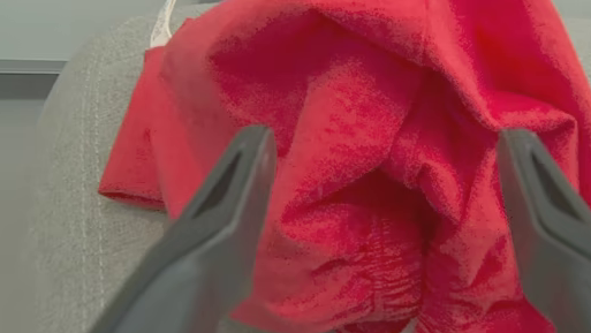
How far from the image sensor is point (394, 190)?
159 millimetres

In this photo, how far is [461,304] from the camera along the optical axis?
0.157 m

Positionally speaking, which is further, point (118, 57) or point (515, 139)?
point (118, 57)

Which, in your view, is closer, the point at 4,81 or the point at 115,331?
the point at 115,331

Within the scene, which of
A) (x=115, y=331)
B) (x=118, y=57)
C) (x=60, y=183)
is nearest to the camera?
(x=115, y=331)

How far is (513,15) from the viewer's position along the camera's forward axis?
0.139m

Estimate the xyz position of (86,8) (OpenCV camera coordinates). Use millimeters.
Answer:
(-229, -175, 637)

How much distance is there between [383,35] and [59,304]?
0.646 ft

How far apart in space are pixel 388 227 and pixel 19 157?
611 millimetres

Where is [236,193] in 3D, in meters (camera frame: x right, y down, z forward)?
(-0.009, 0.004, 0.093)

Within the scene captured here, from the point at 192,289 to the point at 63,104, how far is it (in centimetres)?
29.0

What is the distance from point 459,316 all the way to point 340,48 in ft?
0.265

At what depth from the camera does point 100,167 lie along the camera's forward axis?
0.289 m

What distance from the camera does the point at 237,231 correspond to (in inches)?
3.57

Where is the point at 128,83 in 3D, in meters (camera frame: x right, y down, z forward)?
(-0.091, -0.046, 0.320)

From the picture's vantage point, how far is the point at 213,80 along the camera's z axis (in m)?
0.156

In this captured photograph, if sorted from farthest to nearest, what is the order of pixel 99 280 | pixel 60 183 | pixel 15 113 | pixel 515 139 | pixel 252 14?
pixel 15 113
pixel 60 183
pixel 99 280
pixel 252 14
pixel 515 139

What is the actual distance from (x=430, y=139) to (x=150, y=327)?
9.1 centimetres

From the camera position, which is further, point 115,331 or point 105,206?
point 105,206

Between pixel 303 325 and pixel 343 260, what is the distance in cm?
2.4

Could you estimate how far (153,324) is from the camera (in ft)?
0.243

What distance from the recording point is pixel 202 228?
8.7 cm

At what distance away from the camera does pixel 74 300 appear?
254 mm
